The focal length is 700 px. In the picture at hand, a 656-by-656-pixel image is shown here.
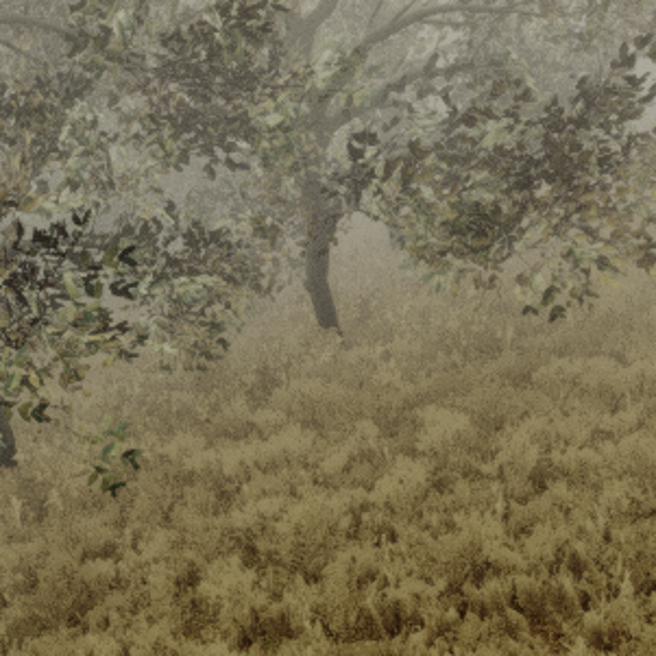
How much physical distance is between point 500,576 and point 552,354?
5.39m

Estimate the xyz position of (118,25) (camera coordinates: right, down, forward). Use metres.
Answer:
(-1.85, -2.55, 6.35)

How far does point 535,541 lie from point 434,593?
3.06 feet

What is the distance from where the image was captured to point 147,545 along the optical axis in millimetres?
7073

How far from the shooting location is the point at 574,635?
4.96m

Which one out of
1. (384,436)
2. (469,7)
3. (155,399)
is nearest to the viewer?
(384,436)

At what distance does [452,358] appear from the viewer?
33.7 feet

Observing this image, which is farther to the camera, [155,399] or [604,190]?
[155,399]

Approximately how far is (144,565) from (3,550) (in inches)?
62.9

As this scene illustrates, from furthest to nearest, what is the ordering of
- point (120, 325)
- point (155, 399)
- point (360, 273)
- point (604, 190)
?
point (360, 273) > point (155, 399) > point (604, 190) > point (120, 325)

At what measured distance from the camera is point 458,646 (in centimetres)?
464

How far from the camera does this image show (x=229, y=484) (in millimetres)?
7807

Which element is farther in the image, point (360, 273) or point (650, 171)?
point (360, 273)

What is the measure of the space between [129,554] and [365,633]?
8.39 ft

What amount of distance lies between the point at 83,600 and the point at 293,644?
2461 millimetres

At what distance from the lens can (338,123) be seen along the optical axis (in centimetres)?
1235

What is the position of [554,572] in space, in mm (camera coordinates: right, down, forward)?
(1686, 1866, 5254)

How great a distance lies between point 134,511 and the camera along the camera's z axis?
7222 mm

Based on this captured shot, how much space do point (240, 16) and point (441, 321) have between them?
6.64 m

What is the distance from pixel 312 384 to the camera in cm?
1004

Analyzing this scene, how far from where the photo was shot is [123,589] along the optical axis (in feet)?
21.3

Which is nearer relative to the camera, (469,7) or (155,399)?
(469,7)

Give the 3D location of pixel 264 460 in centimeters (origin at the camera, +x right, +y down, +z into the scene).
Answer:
(-76, 160, 806)
